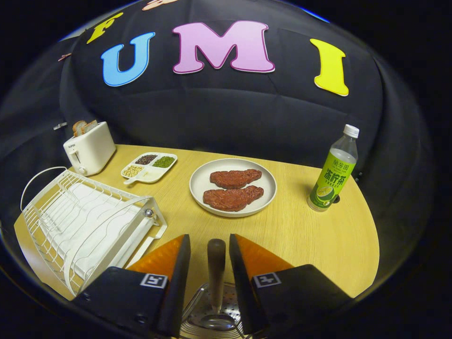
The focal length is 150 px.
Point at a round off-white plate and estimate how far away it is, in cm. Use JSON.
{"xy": [200, 184], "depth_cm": 37.0}
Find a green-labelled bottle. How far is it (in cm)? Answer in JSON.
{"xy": [343, 157], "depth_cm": 19.5}
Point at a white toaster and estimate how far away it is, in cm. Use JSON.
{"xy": [89, 147], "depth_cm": 37.9}
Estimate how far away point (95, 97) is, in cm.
51.0
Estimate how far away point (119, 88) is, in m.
0.470
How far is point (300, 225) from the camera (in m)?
0.252
